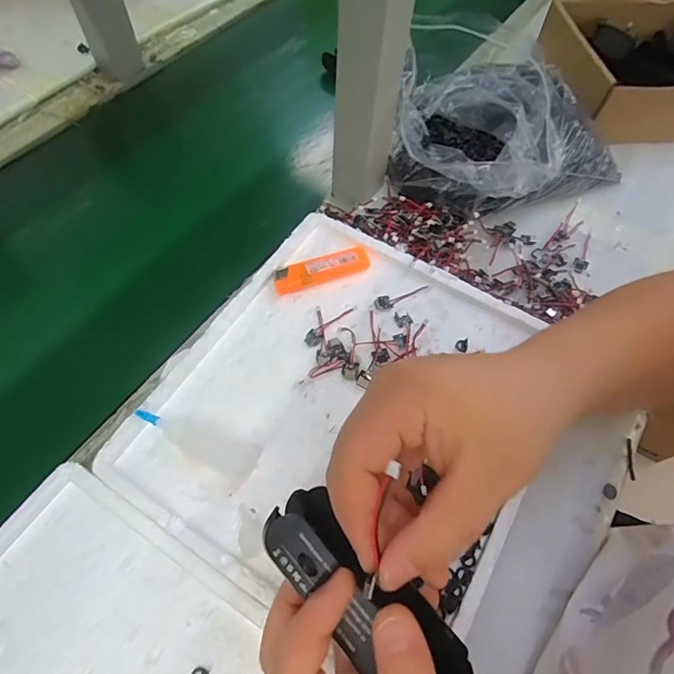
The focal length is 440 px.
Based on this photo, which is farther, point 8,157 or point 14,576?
point 8,157

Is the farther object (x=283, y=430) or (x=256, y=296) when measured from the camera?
(x=256, y=296)

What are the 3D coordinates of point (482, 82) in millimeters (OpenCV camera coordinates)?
(145, -254, 443)

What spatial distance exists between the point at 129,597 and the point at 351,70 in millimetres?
389

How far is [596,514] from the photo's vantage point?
12.28 inches

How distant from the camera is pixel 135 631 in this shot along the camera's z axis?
0.26m

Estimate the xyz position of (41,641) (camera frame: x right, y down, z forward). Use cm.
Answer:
(-16.7, 17.2, 25.1)

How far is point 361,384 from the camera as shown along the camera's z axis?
332mm

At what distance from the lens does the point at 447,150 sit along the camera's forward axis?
1.353ft

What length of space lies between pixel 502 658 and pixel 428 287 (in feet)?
0.84

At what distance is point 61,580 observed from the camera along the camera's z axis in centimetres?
26.6

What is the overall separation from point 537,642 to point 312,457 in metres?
0.18

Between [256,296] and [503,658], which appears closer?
[503,658]

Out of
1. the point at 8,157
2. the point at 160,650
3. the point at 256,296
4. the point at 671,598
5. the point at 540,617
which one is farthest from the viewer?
the point at 8,157

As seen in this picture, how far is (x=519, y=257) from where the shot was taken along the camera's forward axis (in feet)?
1.34

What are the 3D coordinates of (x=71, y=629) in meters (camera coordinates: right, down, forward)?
(-0.152, 0.168, 0.255)

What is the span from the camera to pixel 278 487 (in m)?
0.30

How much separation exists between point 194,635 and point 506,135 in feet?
1.49

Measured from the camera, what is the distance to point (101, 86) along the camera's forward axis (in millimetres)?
517

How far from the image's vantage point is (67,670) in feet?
0.80

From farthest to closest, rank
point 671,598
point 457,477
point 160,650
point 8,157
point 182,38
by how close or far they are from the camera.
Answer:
point 182,38
point 8,157
point 160,650
point 671,598
point 457,477

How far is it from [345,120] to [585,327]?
253mm

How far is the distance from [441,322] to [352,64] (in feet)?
0.68
